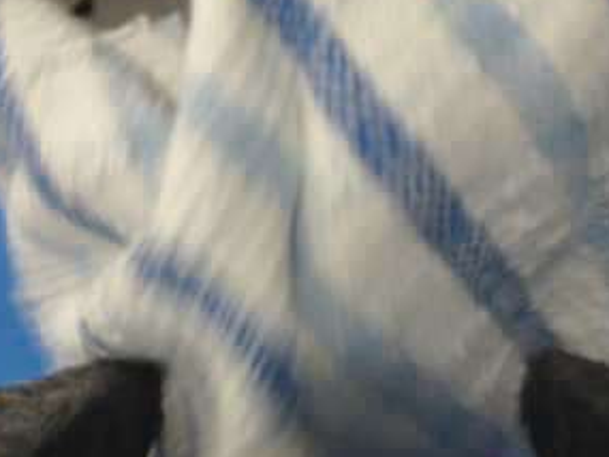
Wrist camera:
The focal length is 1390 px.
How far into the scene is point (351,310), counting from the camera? 131 mm.
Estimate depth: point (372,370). 134 mm.
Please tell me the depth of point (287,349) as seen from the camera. 139 mm.
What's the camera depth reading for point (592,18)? 126 mm.
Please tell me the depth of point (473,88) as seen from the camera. 125 mm.
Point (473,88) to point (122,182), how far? 39 mm.
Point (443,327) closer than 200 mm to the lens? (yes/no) Yes.
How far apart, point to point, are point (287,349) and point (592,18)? 44 mm.
